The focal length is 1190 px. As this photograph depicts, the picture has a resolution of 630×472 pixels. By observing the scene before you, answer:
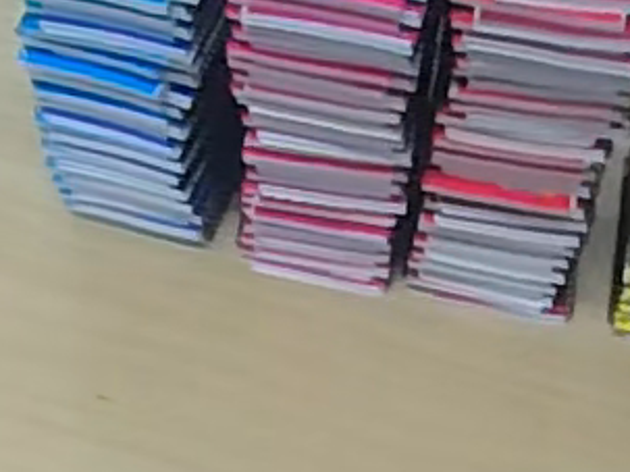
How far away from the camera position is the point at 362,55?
564 millimetres

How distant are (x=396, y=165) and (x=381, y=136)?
2.7cm

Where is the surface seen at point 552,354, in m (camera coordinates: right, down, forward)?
(0.140, 0.070, 0.697)

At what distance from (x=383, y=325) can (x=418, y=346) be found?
0.025m

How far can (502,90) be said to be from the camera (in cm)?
58.7

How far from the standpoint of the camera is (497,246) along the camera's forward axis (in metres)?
0.681

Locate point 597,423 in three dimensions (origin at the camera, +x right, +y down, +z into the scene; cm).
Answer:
(16.0, 10.6, 66.3)

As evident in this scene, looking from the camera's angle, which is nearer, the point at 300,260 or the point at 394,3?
the point at 394,3

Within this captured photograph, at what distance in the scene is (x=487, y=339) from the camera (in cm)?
70.6

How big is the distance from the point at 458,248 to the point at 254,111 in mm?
152

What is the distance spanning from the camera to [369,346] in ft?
2.296

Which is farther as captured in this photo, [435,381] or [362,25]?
[435,381]

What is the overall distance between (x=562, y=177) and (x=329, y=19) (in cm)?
16.3

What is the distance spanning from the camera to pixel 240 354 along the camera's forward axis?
0.688m

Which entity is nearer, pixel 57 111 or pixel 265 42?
pixel 265 42

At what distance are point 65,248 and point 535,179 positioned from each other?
0.293m

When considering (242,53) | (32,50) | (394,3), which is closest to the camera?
(394,3)

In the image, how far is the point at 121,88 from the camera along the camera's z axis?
657 millimetres

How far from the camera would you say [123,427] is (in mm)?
646

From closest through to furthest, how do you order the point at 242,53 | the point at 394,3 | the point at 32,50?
the point at 394,3 → the point at 242,53 → the point at 32,50

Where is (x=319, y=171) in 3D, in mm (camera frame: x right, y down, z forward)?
(2, -36, 659)

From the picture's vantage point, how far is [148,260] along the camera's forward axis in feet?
2.411

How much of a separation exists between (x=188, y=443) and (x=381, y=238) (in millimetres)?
160
